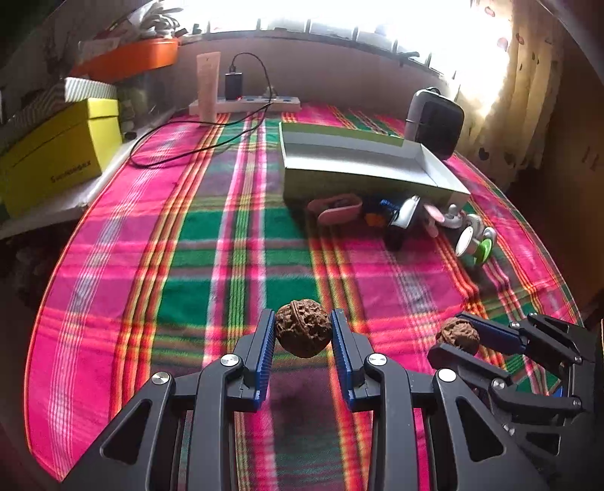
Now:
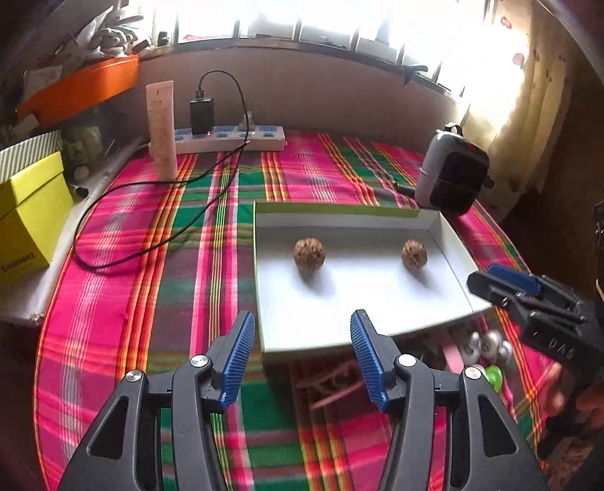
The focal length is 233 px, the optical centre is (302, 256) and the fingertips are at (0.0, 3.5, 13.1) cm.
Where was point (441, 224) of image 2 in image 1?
[423, 152]
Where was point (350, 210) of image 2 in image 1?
[350, 134]
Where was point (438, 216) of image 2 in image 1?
[420, 147]
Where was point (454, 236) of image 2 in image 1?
[433, 157]
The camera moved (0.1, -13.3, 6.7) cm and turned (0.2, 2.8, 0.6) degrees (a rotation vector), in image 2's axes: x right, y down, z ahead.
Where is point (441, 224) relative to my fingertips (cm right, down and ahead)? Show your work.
Same point in image 1: (423, 152)
Lens distortion: too large to triangulate
Depth by eye: about 26.8 cm
Right of the camera: about 18.5 cm
Down from the camera: about -4.2 cm
Offset = (right, down, depth) - fingertips = (18.5, -4.2, 26.8) - (0.0, 3.5, 13.1) = (18.5, -7.7, 13.7) cm
Between the fingers? no
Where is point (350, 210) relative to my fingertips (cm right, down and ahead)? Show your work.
Same point in image 1: (350, 134)
Lens distortion: too large to triangulate
Depth by eye: about 24.7 cm
Right of the camera: about 5.3 cm
Down from the camera: about -5.0 cm
Offset = (right, down, depth) - fingertips = (5.3, -5.0, 24.7) - (0.0, 3.5, 13.1) = (5.3, -8.5, 11.6) cm
Between the fingers? no
